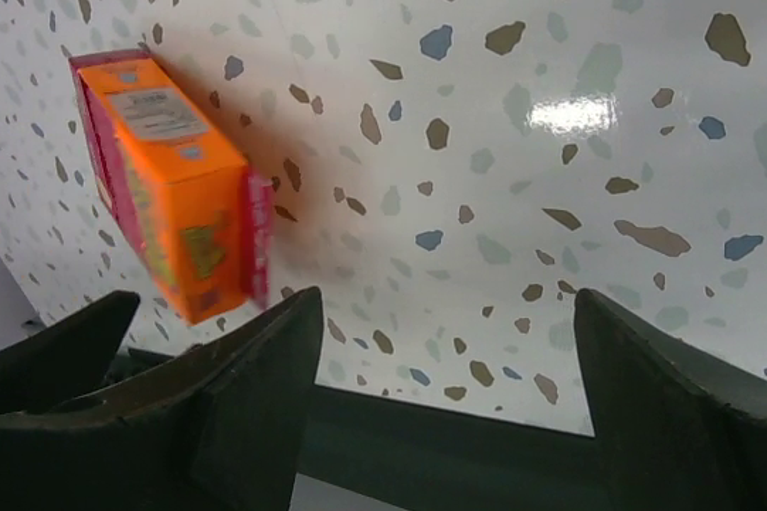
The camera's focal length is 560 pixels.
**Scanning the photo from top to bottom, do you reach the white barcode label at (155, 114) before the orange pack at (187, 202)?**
yes

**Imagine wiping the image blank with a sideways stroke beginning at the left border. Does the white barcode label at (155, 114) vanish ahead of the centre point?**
yes

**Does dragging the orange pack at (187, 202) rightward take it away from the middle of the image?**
no

